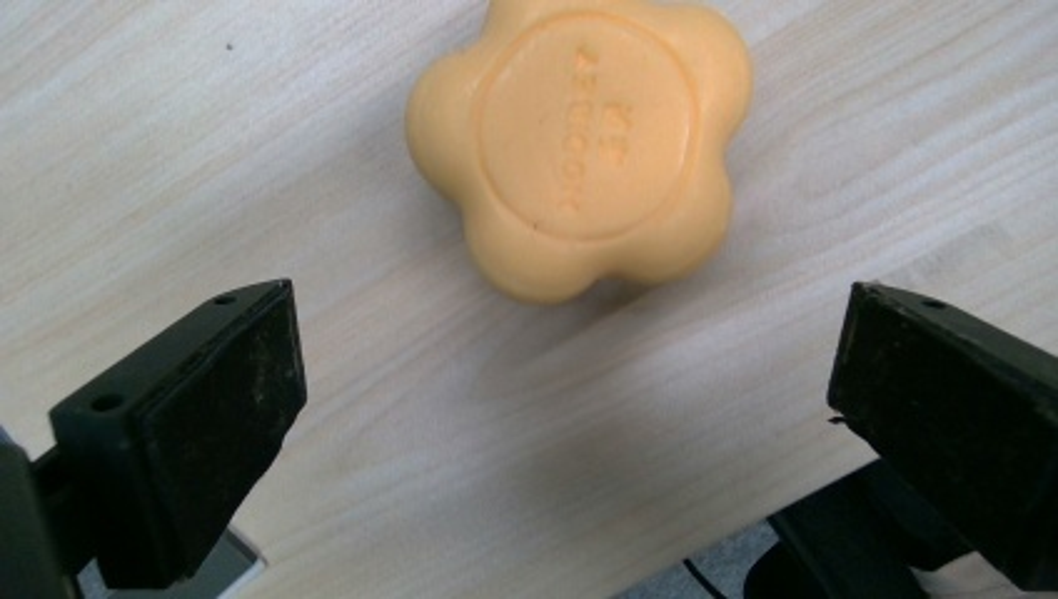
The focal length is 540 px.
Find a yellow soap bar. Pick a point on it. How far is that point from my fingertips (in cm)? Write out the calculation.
Where the fingertips would meet: at (577, 309), depth ≈ 11.2 cm
Yellow soap bar: at (575, 118), depth ≈ 9.4 cm
Ahead = object depth - fingertip depth = 9.4 - 11.2 = -1.8 cm
Right of the fingertips ≈ -0.2 cm
Down from the fingertips ≈ -3.3 cm
Distance = sqrt(ahead^2 + right^2 + down^2) = sqrt((-1.8)^2 + (-0.2)^2 + (-3.3)^2) = 3.8 cm
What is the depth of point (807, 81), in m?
0.13
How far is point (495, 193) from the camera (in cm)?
9.6
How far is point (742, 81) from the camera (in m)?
0.10
